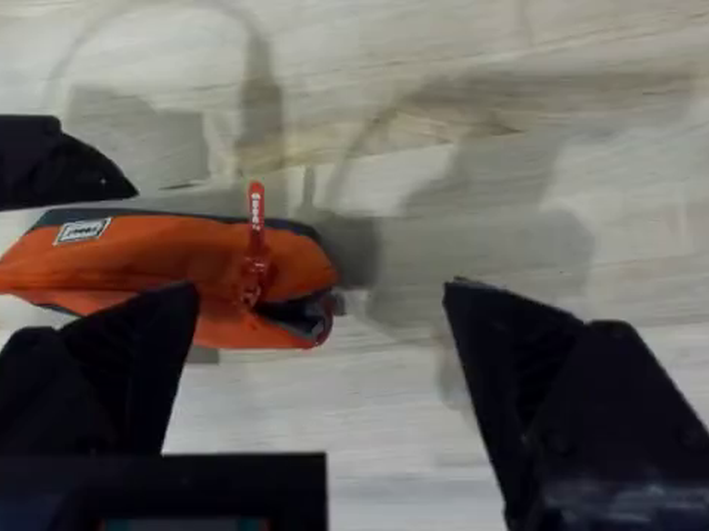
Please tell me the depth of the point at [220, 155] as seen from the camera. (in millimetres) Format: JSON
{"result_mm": 376}
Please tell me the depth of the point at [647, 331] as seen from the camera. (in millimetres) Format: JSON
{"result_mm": 364}
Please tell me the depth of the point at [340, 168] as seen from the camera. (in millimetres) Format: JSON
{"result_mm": 369}
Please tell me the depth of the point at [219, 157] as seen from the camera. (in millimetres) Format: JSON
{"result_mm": 376}
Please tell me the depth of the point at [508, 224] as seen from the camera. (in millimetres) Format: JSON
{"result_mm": 363}
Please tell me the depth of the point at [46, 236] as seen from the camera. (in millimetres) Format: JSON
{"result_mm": 339}
